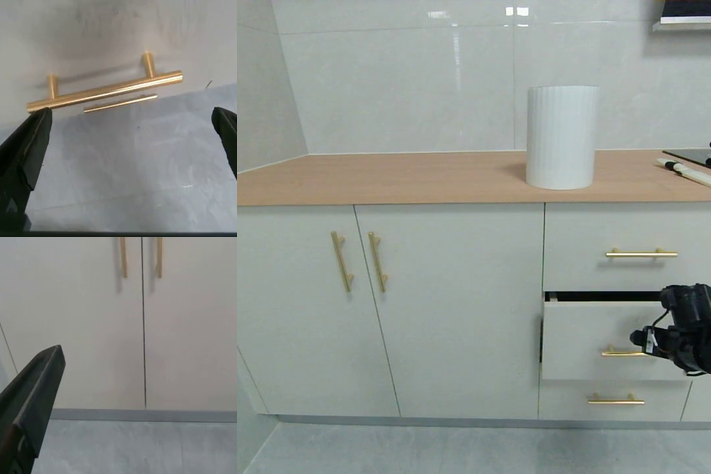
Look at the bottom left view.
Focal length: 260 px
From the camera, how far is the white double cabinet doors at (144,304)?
Roughly 68.2 centimetres
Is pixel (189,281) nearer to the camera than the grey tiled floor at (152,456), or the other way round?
Pixel (189,281)
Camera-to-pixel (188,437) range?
Roughly 90.5 centimetres
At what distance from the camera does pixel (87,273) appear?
Roughly 65.6 centimetres
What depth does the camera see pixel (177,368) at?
Roughly 77.8 centimetres
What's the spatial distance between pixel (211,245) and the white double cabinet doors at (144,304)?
Roughly 21.3 centimetres
